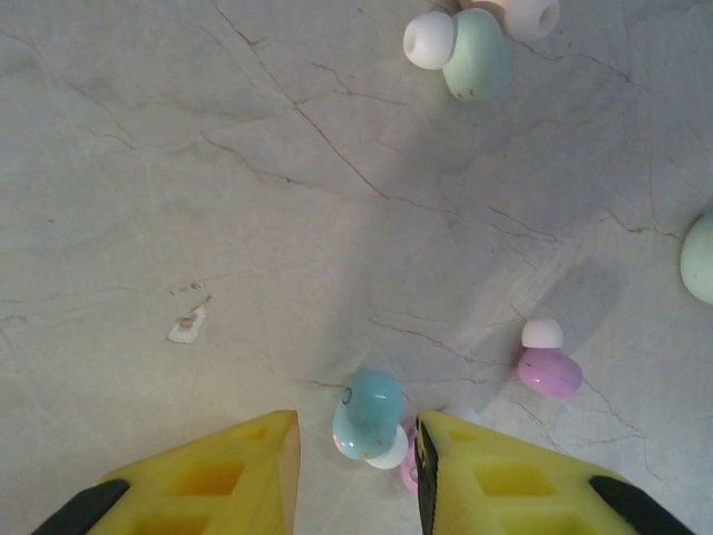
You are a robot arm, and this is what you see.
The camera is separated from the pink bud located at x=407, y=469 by 12.0 cm.
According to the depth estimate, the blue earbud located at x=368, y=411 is 10.0 cm from the camera.
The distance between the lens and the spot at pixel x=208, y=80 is 8.8 cm.
